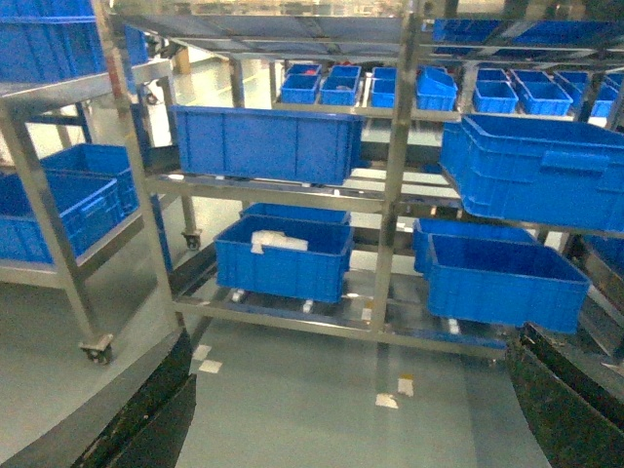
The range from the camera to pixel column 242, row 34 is 103.0 centimetres.
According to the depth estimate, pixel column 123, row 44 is 91.1 centimetres from the camera.
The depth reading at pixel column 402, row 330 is 115.2 centimetres.
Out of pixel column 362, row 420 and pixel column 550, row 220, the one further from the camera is pixel column 362, row 420.
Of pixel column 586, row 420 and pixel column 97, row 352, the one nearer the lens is pixel column 586, row 420.
